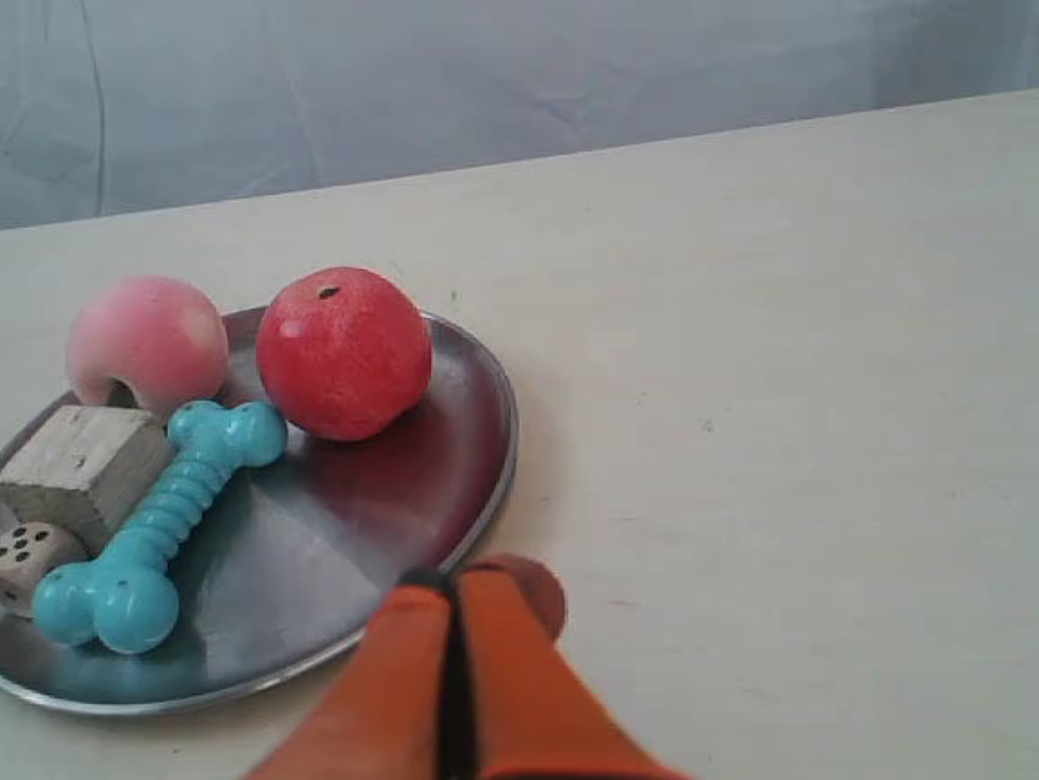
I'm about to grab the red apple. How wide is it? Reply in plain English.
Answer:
79 millimeters or so.
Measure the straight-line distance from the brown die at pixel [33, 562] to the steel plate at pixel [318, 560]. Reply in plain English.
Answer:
Looks like 113 millimeters.
